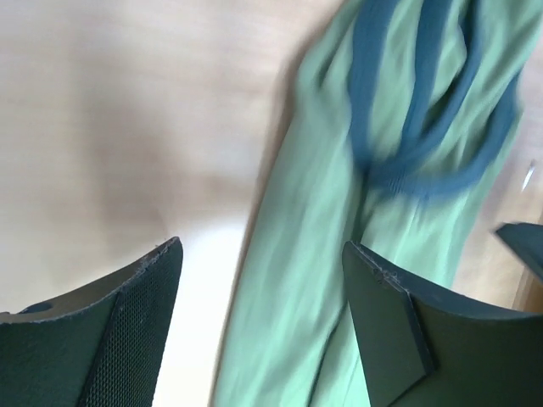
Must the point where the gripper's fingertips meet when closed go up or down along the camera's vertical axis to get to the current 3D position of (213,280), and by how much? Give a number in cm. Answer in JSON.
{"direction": "down", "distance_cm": 2.2}

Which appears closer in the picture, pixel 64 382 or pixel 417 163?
pixel 64 382

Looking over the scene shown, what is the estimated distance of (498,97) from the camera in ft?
0.822

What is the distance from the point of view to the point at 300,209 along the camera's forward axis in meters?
0.192

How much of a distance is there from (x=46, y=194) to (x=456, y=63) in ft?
0.802

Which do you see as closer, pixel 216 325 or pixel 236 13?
pixel 236 13

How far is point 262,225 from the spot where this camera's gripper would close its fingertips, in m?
0.036

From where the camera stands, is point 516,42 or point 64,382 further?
point 516,42

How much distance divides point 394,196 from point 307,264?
6.6cm

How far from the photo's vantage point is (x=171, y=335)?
175 mm

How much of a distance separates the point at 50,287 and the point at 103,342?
85 mm

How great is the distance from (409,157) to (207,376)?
18.1 centimetres

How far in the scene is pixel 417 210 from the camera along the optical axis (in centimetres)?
20.6

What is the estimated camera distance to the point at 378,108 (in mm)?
196

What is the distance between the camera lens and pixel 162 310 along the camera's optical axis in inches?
4.65

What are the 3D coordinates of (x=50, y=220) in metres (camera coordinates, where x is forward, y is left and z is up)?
(0.133, 0.090, -0.006)

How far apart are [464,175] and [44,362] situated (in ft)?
0.819

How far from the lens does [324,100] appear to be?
17.7cm

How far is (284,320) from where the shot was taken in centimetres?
20.5

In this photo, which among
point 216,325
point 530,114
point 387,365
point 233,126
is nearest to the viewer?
point 387,365

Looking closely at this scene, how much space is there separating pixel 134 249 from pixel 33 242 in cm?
3.9

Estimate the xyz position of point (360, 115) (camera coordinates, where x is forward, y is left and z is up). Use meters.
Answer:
(0.185, -0.049, 0.050)

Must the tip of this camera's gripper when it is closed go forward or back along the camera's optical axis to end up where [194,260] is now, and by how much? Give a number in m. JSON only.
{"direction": "forward", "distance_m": 0.021}

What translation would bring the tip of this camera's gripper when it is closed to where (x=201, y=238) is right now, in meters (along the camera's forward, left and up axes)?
(0.020, 0.033, 0.001)

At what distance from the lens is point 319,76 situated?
17.6 cm

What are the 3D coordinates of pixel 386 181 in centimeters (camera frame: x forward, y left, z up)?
(19.9, -6.8, 1.5)

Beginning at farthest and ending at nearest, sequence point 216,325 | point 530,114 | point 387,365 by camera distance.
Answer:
point 530,114 → point 216,325 → point 387,365
